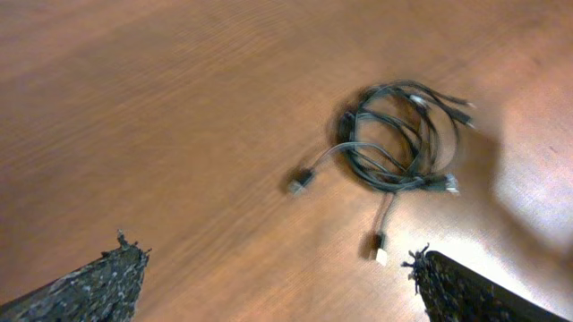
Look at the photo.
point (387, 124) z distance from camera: 353 mm
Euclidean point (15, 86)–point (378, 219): 408 mm
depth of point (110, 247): 276 mm
